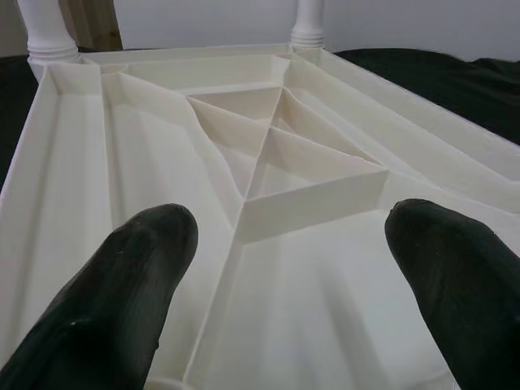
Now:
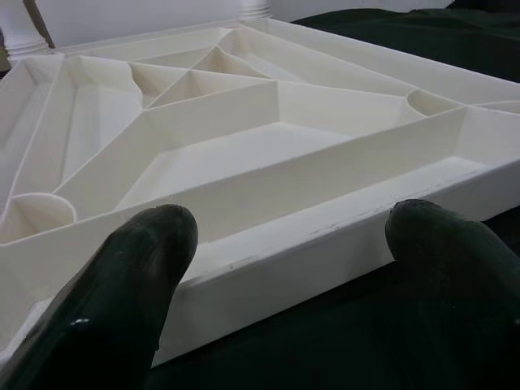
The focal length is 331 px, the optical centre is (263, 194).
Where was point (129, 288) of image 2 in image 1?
on the gripper
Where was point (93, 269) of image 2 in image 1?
on the gripper
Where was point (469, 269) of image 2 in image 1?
on the gripper
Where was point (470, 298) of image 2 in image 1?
on the gripper
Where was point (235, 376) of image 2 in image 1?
out of view
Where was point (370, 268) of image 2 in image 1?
out of view
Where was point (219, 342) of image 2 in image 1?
out of view
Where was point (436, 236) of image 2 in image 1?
on the gripper
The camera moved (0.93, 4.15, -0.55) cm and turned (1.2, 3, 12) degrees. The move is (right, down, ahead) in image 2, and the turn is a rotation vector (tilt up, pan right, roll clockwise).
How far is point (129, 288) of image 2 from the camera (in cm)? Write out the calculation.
Same point in image 1: it moves with the camera, so can't triangulate
Depth: about 6.1 cm
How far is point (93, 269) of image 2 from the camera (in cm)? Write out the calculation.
Same point in image 1: it moves with the camera, so can't triangulate
Depth: about 6.2 cm
